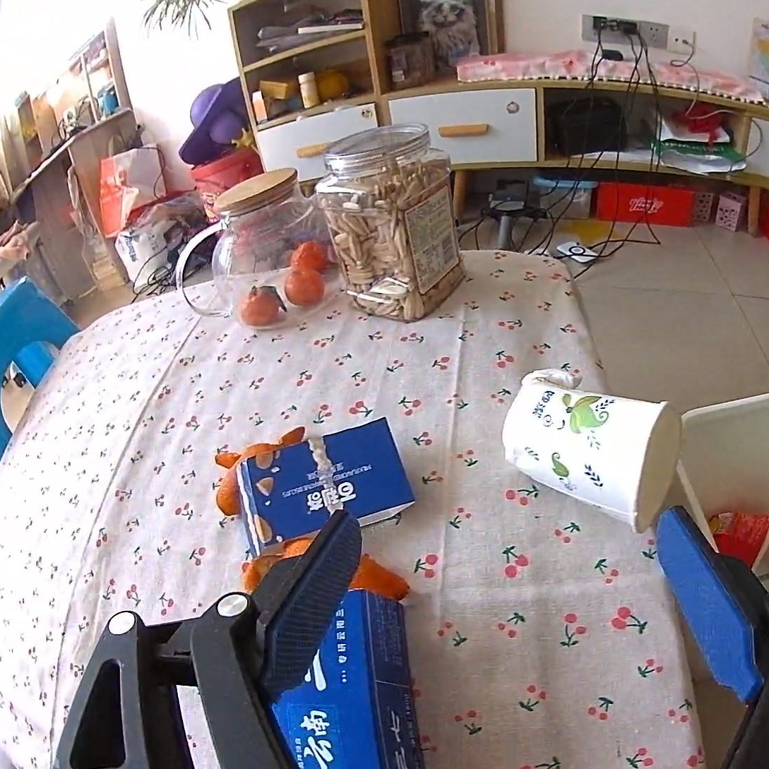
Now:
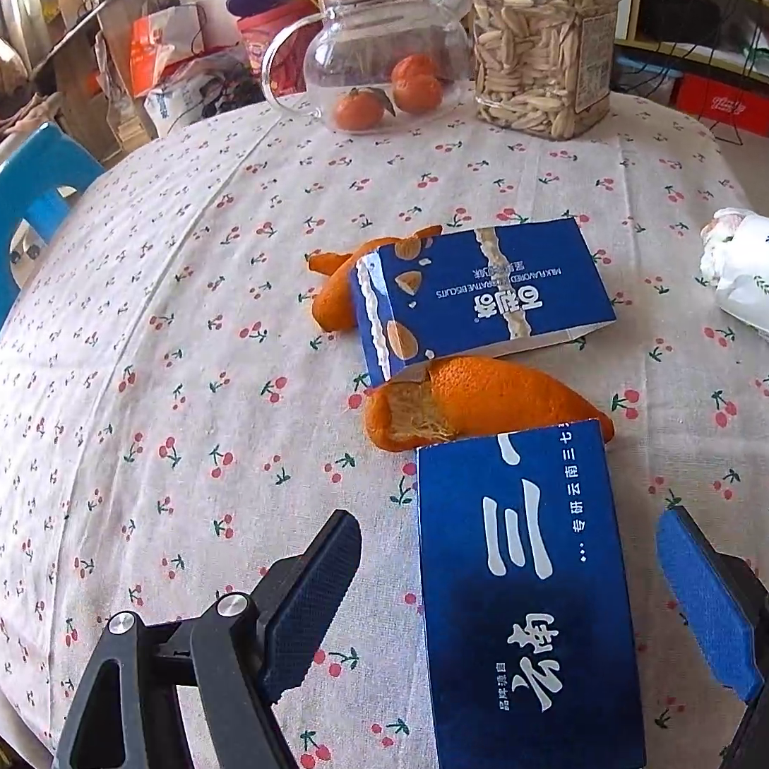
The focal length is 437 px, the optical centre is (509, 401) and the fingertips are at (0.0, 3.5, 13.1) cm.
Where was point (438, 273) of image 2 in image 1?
[284, 478]
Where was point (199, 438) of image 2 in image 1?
[152, 587]
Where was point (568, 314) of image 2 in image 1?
[376, 501]
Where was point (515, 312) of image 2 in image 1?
[336, 504]
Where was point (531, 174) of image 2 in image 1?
[382, 363]
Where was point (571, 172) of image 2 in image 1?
[414, 356]
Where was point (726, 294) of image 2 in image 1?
[514, 462]
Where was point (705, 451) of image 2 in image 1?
[492, 599]
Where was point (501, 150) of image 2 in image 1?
[363, 340]
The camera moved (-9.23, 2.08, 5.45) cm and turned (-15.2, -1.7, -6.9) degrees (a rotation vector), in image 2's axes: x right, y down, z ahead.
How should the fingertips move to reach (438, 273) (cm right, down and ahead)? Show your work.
Match in image 1: (284, 478)
Lens distortion: too large to triangulate
Estimated depth ≈ 17.0 cm
Right of the camera ≈ -2.9 cm
Down from the camera ≈ -5.2 cm
From the fingertips = (right, down, depth) - fingertips = (-2.9, -5.2, 17.0) - (0.0, 3.5, 13.1) = (-2.9, -8.7, 3.9) cm
Is that point where the fingertips would close? no
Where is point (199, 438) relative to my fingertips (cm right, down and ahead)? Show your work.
Match in image 1: (152, 587)
Lens distortion: too large to triangulate
Estimated depth ≈ 17.0 cm
Right of the camera ≈ -14.9 cm
Down from the camera ≈ 1.8 cm
From the fingertips = (right, down, depth) - fingertips = (-14.9, 1.8, 17.0) - (0.0, 3.5, 13.1) = (-14.9, -1.7, 3.9) cm
Is that point where the fingertips would close? no
